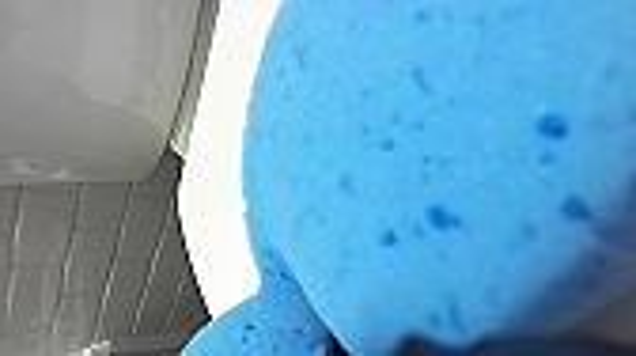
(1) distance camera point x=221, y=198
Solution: 27.2 centimeters.
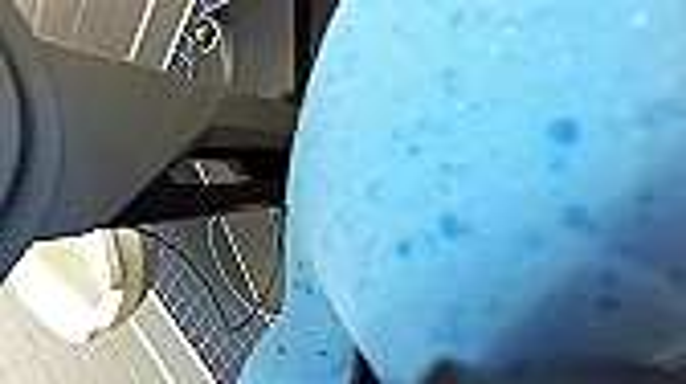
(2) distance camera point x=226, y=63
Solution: 59.3 centimeters.
